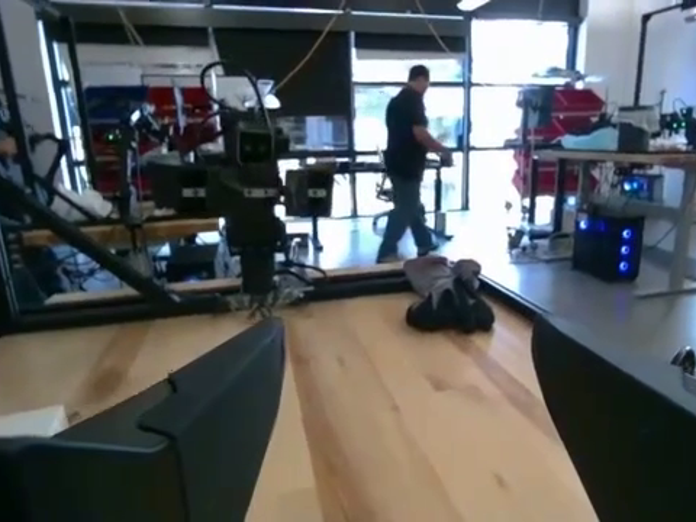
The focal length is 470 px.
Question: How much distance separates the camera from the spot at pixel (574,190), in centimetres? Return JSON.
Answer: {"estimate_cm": 409.4}

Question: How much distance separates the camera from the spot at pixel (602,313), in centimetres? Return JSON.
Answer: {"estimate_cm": 274.2}

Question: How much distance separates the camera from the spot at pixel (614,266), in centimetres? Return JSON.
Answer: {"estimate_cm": 332.0}

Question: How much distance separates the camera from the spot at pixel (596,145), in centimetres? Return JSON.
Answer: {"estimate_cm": 327.0}

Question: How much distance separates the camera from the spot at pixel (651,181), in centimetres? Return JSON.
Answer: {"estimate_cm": 353.6}

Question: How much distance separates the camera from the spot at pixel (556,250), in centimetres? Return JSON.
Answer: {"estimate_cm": 397.9}

